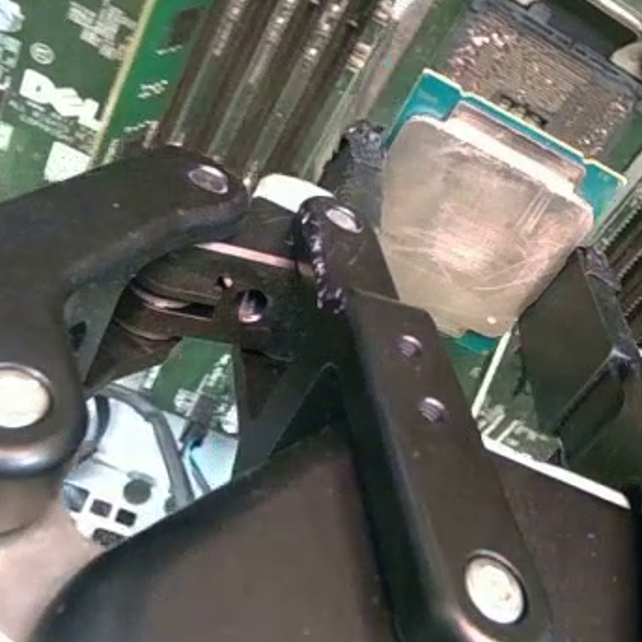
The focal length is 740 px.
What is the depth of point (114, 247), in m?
0.082
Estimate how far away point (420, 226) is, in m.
0.144
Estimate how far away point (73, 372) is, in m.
0.066
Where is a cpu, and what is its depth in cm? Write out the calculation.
Location: (482, 224)
Opposite edges: (383, 168), (558, 268)
Size in pixels = sqrt((558 - 383)**2 + (268 - 168)**2) = 202 px
Physical size ~ 4.0 cm
Depth = focal length * physical size / size in pixels = 740 * 4.0 / 202 = 14.7 cm
